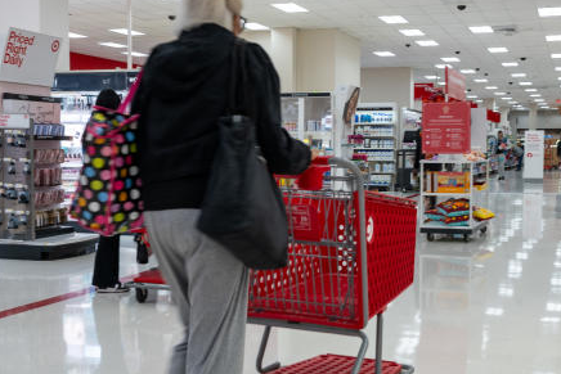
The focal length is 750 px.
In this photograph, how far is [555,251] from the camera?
899 centimetres

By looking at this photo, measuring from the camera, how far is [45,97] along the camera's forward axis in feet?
28.6

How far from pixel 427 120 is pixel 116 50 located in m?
14.5

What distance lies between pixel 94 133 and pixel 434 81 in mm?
23604

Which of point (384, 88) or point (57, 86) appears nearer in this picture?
point (57, 86)

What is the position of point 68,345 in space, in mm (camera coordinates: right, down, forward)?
(-1271, 952, 4512)

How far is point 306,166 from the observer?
7.78 ft

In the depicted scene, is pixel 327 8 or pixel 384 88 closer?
pixel 327 8

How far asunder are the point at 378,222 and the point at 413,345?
1842 mm

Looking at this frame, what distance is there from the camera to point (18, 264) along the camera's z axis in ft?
26.2

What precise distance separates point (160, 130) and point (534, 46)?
1940cm

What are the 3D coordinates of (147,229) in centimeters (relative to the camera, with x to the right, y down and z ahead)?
(-41, 13, 230)

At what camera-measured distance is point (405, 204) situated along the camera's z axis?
3.30 meters

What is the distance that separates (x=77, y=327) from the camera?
16.3ft

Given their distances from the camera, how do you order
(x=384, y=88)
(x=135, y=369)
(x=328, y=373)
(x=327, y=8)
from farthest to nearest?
1. (x=384, y=88)
2. (x=327, y=8)
3. (x=135, y=369)
4. (x=328, y=373)

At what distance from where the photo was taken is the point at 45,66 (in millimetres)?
8490

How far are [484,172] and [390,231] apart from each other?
1047 centimetres

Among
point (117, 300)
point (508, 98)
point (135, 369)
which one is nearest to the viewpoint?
point (135, 369)

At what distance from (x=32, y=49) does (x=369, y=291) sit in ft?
20.9

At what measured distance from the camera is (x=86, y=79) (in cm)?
996

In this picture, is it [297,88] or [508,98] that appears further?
[508,98]

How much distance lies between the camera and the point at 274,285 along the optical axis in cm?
302

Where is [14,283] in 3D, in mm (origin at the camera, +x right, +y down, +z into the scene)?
(-2384, 868, 6752)
